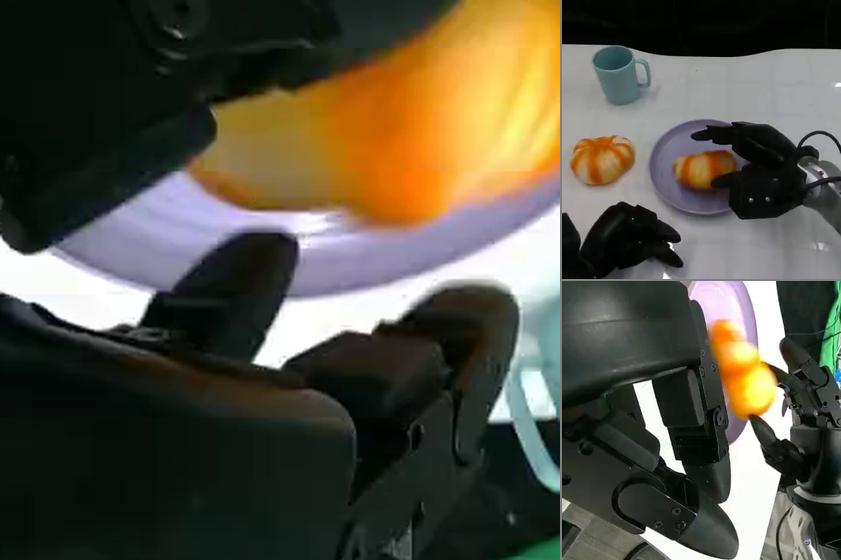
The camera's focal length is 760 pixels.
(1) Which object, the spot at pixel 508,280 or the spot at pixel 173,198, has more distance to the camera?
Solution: the spot at pixel 508,280
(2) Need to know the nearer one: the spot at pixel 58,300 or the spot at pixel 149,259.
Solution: the spot at pixel 149,259
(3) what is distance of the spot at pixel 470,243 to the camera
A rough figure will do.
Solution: 0.26 metres
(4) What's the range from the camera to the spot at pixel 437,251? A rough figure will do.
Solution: 0.27 metres
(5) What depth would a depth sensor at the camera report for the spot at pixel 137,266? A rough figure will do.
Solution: 0.25 metres
